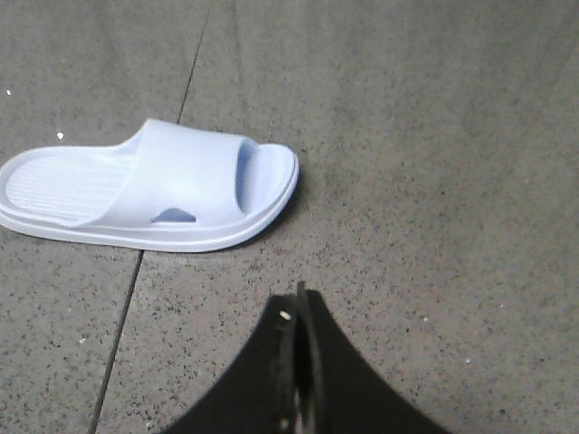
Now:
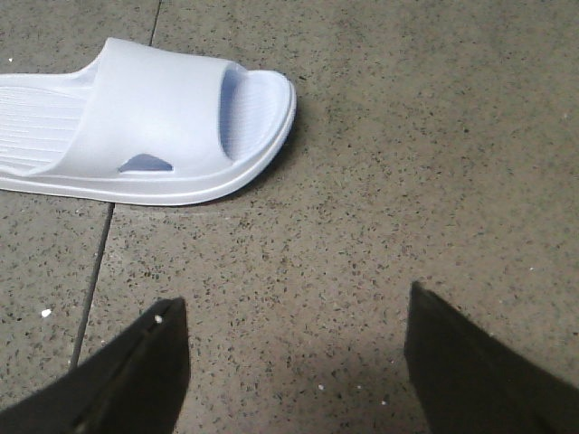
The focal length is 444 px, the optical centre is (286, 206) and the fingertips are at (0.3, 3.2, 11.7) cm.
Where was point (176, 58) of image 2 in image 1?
[202, 134]
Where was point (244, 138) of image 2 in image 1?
[256, 197]
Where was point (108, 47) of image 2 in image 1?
[148, 125]
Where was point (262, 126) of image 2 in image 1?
[271, 187]
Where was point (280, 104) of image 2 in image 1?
[286, 170]
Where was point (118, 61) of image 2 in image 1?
[156, 137]
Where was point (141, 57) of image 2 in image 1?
[174, 133]
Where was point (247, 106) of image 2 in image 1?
[258, 171]
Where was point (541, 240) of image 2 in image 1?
[509, 281]
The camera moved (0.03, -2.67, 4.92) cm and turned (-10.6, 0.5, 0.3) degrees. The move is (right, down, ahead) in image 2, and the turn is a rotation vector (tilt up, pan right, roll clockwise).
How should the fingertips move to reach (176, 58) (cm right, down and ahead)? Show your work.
Match in image 1: (202, 134)
Lens distortion: small
With the camera's turn undone = (202, 134) rotated by (10.6, -0.5, -0.3) degrees = (193, 46)
Disparity in x = 193 − 176 = 17 px
Pixels from centre = 193 − 286 = -93 px
Depth = (focal length × move right − pixels from centre × move ahead) / disparity = (444 × 0.03 − (-93) × 4.92) / 17 = (13.32 − (-457.56)) / 17 = 470.88 / 17 = 27.7 cm
Right of the camera = (x − centre x) × depth / focal length = (176 − 286) × 27.7 / 444 = -6.9 cm
Down from the camera = (y − centre y) × depth / focal length = (58 − 206) × 27.7 / 444 = -9.2 cm
Offset = (right, down, depth) − fingertips = (-6.9, -9.2, 27.7) − (0.3, 3.2, 11.7) = (-7.2, -12.4, 16.0) cm
If I closed now, would that point be between the fingertips? no
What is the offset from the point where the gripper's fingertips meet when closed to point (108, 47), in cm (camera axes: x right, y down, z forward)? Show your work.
Match in image 1: (148, 125)
Lens distortion: small
With the camera's turn undone = (148, 125) rotated by (10.6, -0.5, -0.3) degrees = (136, 37)
Disparity in x = 136 − 108 = 28 px
Pixels from centre = 136 − 286 = -150 px
Depth = (focal length × move right − pixels from centre × move ahead) / disparity = (444 × 0.03 − (-150) × 4.92) / 28 = (13.32 − (-738)) / 28 = 751.32 / 28 = 26.8 cm
Right of the camera ≈ -10.6 cm
Down from the camera ≈ -9.5 cm
Offset = (right, down, depth) − fingertips = (-10.6, -9.5, 26.8) − (0.3, 3.2, 11.7) = (-10.9, -12.7, 15.1) cm
If I closed now, would that point be between the fingertips? no
